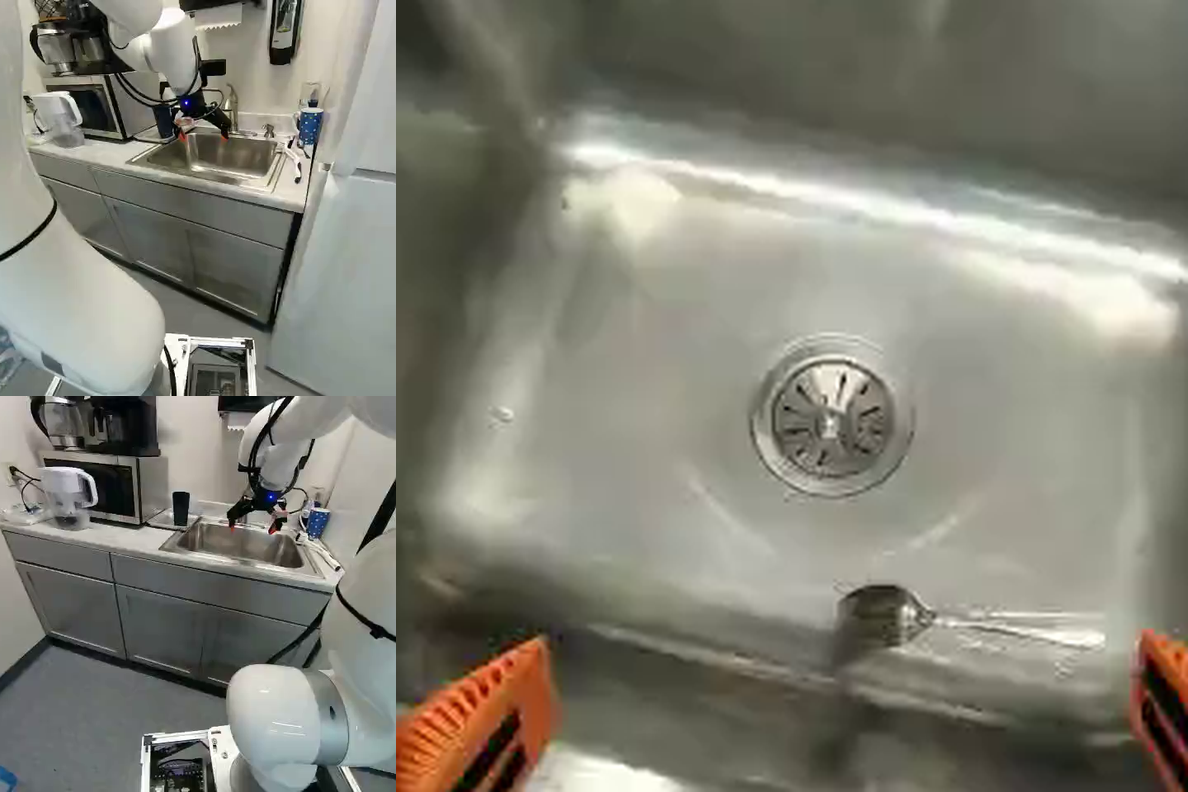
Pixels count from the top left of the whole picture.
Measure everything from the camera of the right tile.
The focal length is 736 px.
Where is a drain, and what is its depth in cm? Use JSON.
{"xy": [834, 417], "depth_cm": 50.0}
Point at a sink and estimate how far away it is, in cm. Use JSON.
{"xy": [1026, 239], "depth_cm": 51.0}
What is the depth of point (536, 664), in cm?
17.6
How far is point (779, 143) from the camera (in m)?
0.505
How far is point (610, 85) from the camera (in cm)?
49.0
